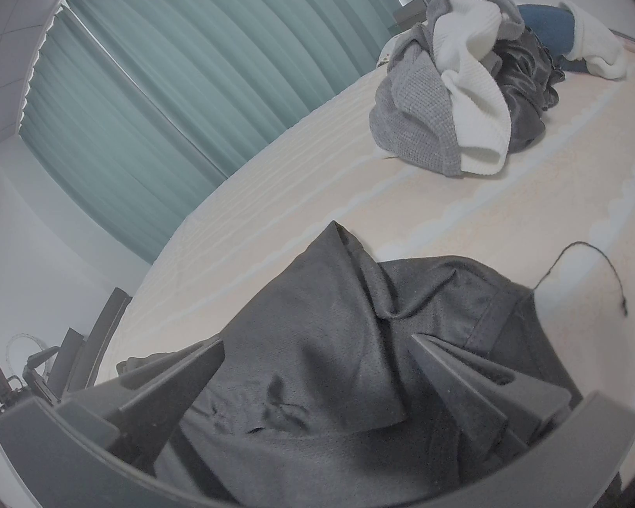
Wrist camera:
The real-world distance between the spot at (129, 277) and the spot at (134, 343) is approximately 216.1 centimetres.
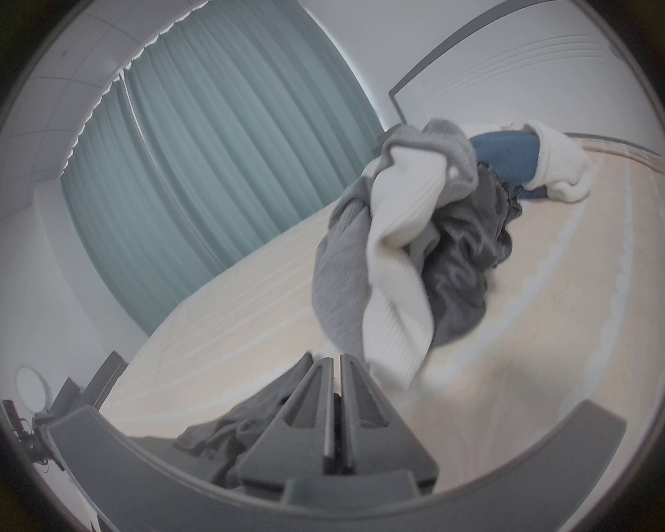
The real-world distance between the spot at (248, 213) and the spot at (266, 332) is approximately 129.1 centimetres.
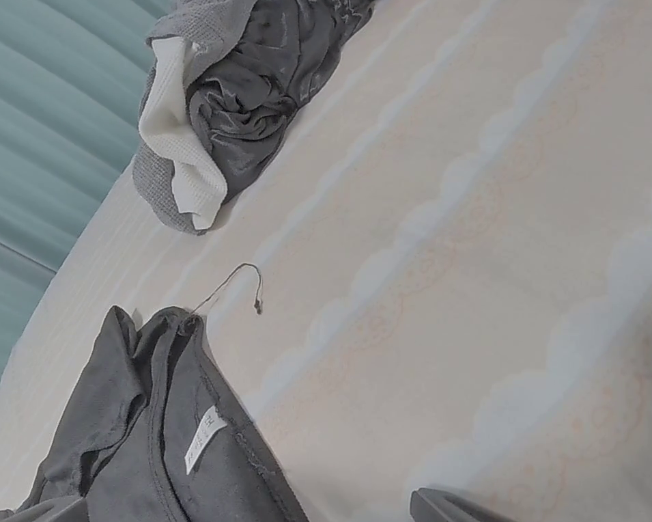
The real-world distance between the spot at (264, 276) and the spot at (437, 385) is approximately 11.8 centimetres.
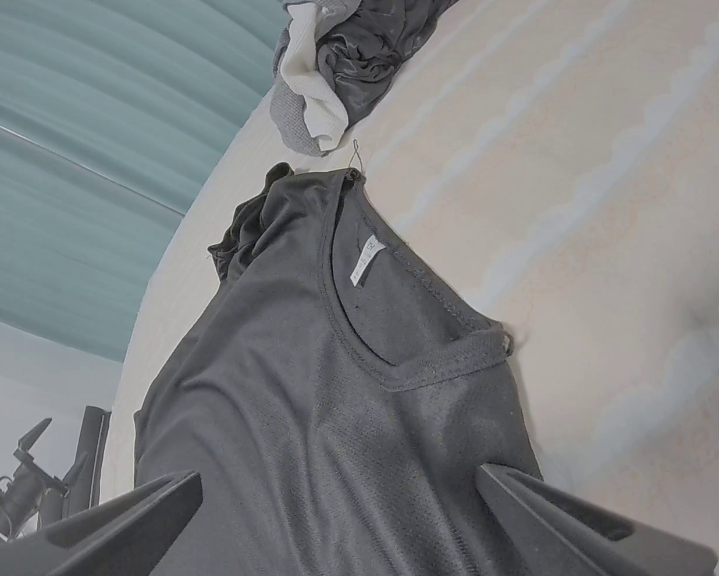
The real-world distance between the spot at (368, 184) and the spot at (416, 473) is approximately 20.1 centimetres.
